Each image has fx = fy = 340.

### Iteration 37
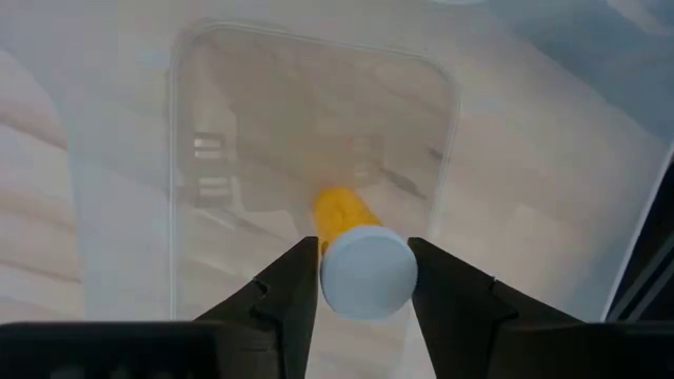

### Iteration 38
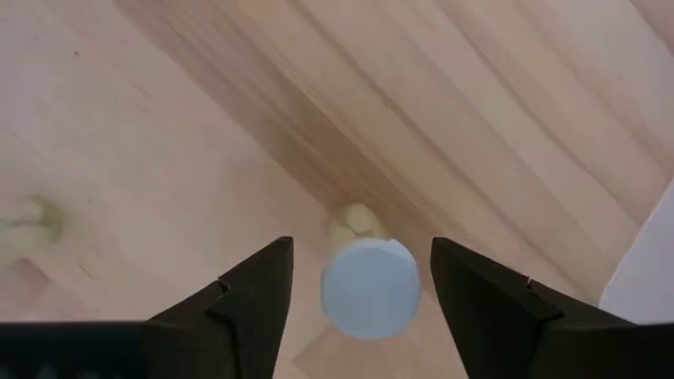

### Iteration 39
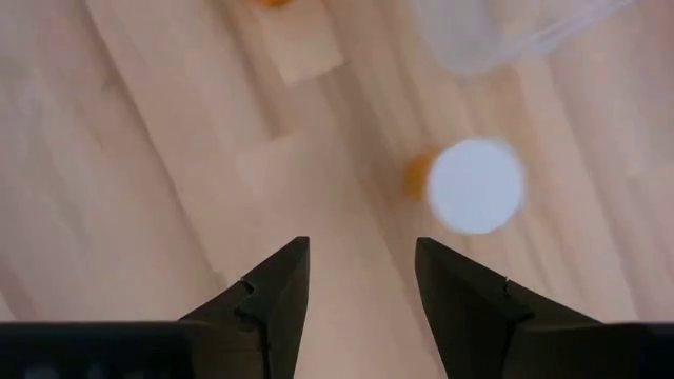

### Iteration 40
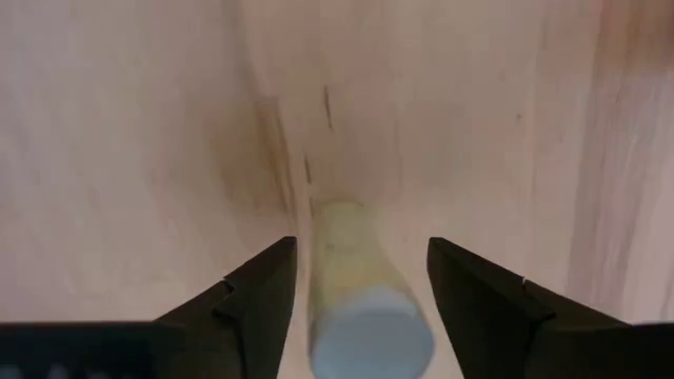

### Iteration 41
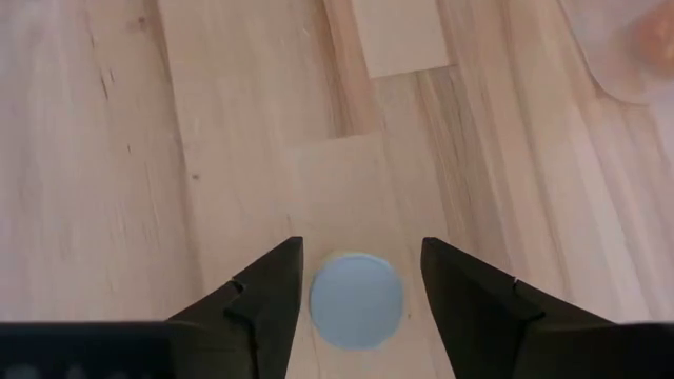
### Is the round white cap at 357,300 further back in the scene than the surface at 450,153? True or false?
false

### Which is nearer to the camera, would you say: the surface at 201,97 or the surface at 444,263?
surface at 444,263

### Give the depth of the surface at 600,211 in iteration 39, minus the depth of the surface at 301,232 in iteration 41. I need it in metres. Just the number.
0.071

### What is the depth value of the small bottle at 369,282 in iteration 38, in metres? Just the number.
0.088

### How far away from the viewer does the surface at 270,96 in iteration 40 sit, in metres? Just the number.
0.109

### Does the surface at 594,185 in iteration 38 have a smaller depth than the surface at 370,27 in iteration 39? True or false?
true

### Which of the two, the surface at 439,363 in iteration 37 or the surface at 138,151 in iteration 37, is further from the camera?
surface at 138,151 in iteration 37

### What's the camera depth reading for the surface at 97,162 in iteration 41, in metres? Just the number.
0.154

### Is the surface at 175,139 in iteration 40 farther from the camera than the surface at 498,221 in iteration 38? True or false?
false

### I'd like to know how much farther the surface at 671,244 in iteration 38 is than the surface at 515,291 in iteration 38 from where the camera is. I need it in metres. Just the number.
0.078

